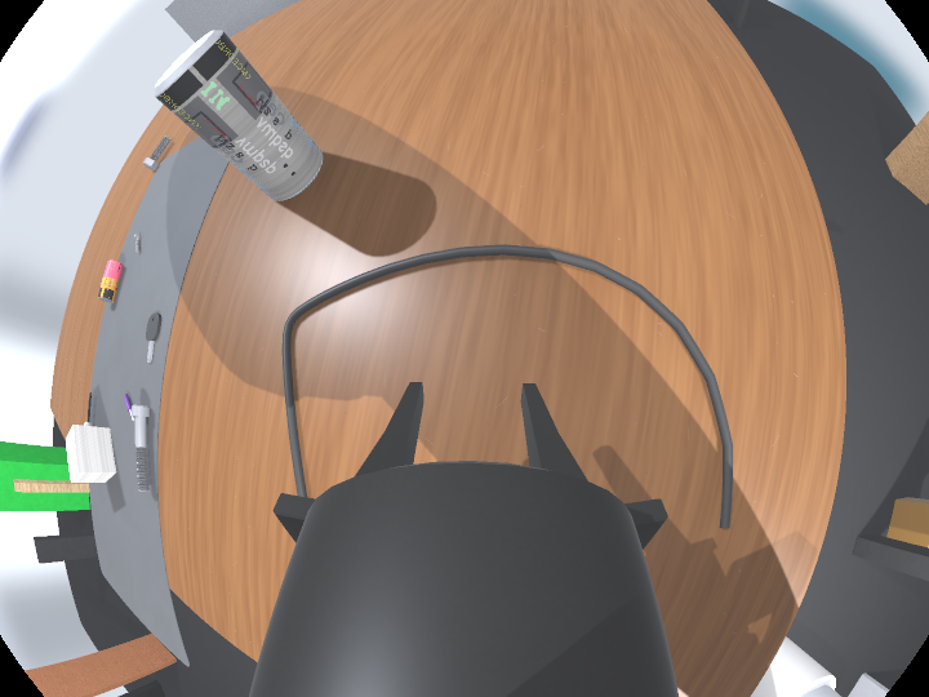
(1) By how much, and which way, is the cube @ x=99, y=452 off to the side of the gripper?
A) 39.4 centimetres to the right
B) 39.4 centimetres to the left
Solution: B
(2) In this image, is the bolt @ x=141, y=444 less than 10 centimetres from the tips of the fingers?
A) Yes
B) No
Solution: B
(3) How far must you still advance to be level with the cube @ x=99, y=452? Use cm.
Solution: 1.6 centimetres
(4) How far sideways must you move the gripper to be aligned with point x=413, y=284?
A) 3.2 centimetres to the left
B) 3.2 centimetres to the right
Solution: A
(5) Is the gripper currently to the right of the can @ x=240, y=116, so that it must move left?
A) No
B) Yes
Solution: B
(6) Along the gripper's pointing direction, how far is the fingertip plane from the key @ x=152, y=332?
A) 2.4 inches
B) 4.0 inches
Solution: B
